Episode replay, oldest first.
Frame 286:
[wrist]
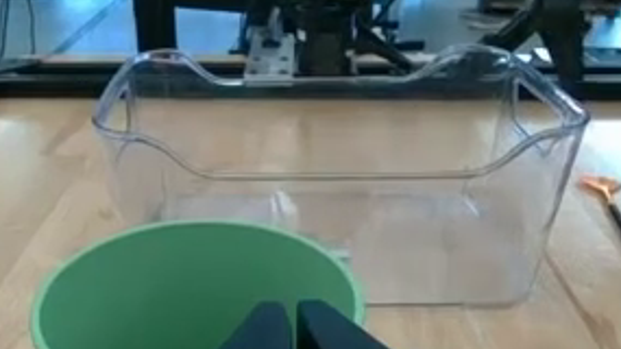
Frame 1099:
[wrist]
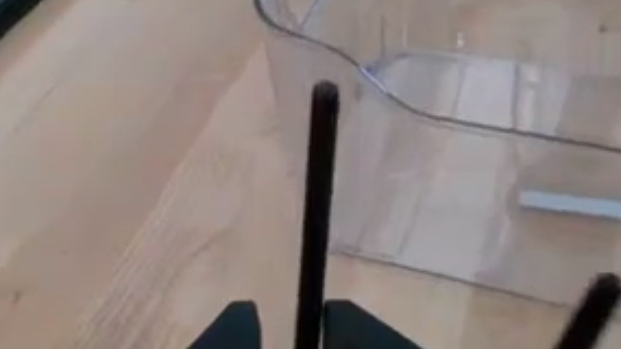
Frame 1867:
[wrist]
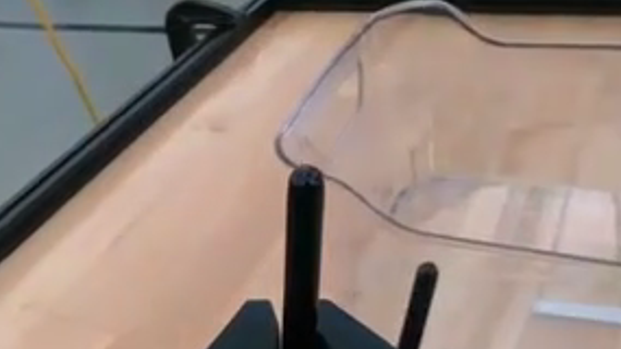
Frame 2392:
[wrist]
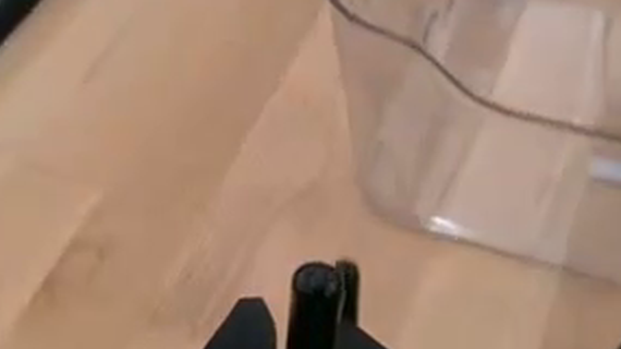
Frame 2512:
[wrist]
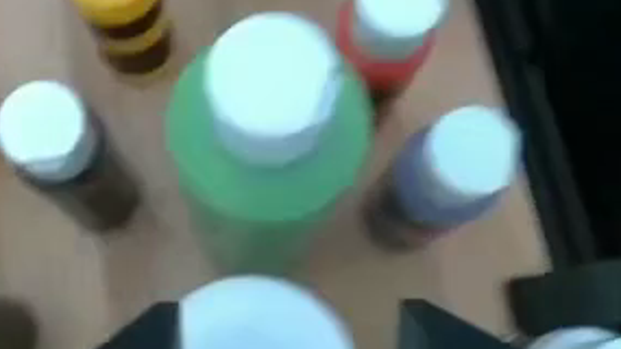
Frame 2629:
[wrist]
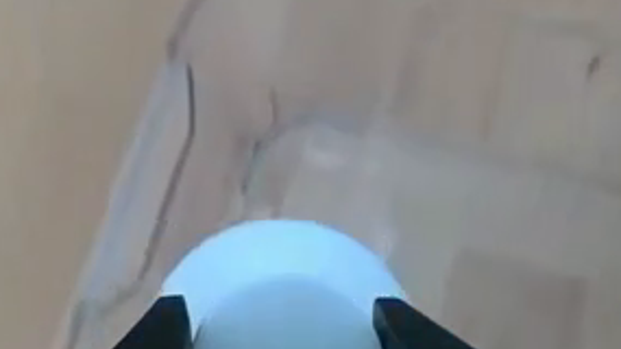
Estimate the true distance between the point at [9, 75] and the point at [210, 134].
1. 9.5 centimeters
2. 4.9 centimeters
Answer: 1
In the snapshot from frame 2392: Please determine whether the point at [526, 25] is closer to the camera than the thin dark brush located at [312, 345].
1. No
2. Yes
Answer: 1
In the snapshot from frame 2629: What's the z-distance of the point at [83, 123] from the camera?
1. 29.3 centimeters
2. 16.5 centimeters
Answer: 1
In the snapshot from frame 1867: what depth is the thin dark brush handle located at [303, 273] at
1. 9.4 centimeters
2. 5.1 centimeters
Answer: 1
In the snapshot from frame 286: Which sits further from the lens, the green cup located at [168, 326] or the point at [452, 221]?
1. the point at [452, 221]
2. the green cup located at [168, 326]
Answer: 1
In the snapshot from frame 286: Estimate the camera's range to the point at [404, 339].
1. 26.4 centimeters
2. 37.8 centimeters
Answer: 2
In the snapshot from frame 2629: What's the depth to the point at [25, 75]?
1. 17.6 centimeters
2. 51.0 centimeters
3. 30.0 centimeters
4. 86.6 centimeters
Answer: 3
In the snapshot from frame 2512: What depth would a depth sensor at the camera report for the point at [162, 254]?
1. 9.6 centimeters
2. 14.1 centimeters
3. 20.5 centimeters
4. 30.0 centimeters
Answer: 4
